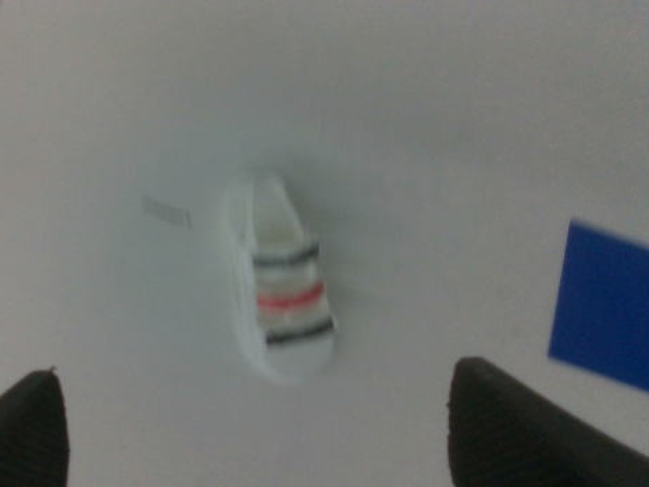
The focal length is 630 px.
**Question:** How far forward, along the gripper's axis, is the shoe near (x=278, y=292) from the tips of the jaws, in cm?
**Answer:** Around 20.7 centimetres to go.

